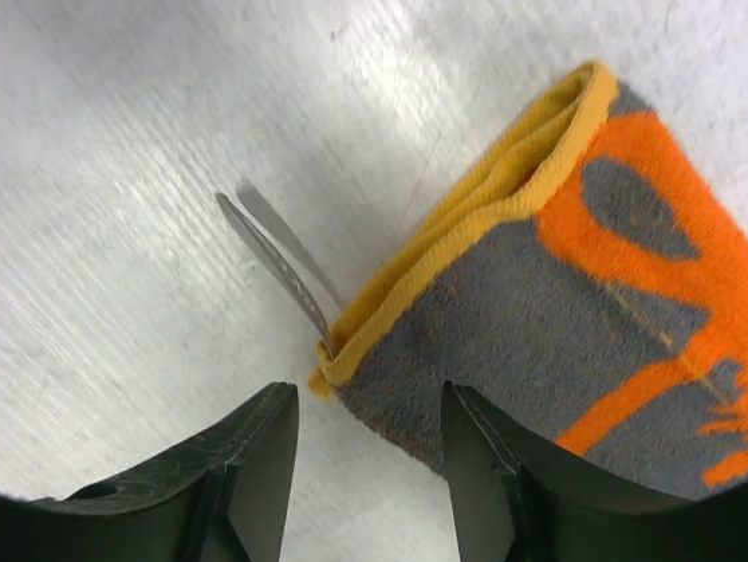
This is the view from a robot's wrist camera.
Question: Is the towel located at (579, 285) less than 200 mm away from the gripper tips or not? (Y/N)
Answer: Y

